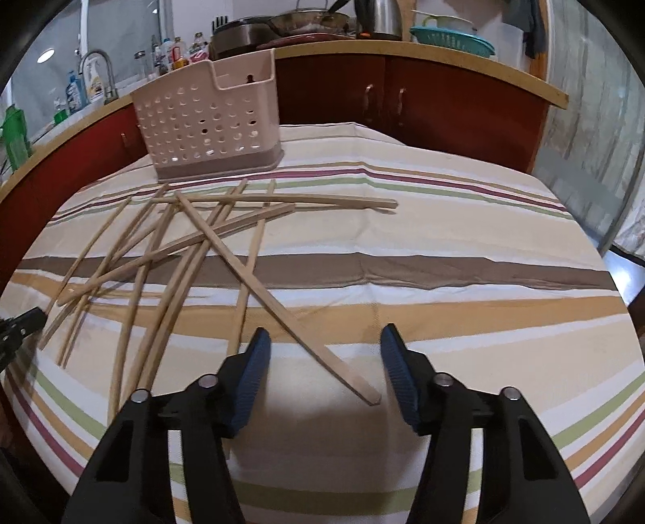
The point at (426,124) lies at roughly forty-six centimetres from the camera.
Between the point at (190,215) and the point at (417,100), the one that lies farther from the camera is the point at (417,100).
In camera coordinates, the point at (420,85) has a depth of forty centimetres.
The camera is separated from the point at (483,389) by ten centimetres.
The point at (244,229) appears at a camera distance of nineteen centimetres.
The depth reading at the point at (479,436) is eight centimetres.
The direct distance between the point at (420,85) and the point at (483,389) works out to fifty-eight centimetres.
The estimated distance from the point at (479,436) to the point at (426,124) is fifty-nine centimetres.
